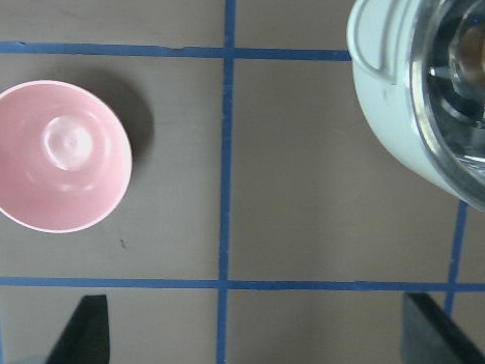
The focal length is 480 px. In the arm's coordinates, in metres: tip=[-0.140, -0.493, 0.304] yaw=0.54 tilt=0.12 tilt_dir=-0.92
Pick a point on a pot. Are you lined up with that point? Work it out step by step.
Pot: pixel (417, 99)
Going straight down, the gripper lands at: (223, 122)
Gap right in the image ≈ 0.129 m
Gap up in the image ≈ 0.040 m
Image right, in the arm's axes = (cos(yaw), sin(yaw)) = (cos(0.54), sin(0.54)) = (0.858, 0.514)
Image up, in the arm's axes = (-sin(yaw), cos(yaw)) = (-0.514, 0.858)
Move = gap right · image right + gap up · image up = 0.129 · (0.858, 0.514) + 0.040 · (-0.514, 0.858) = (0.090, 0.101) m
Goal = tip + move = (-0.140, -0.493) + (0.090, 0.101) = (-0.050, -0.392) m
Length of the move = √(0.090² + 0.101²) = 0.135 m
Lined up (within 0.02 m)? 0.135 ≥ 0.02, so no
